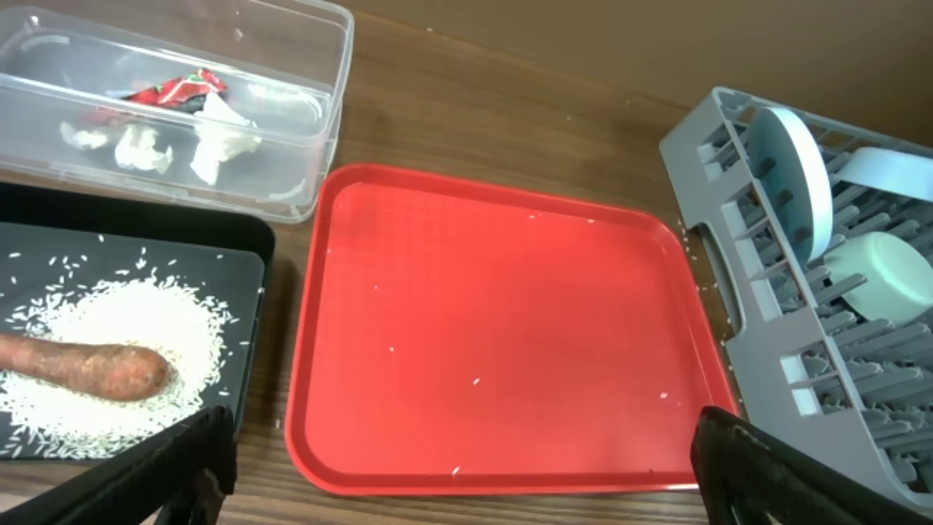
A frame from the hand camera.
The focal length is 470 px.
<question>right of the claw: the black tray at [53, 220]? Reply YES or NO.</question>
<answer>NO.</answer>
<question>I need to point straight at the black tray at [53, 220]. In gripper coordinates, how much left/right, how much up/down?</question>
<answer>It's 0.317 m left and 0.056 m down.</answer>
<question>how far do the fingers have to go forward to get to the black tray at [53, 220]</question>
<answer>Around 0.265 m forward.</answer>
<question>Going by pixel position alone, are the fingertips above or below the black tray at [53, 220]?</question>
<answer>In the picture, the fingertips are below the black tray at [53, 220].</answer>
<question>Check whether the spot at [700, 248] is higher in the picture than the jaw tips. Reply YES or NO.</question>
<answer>YES.</answer>
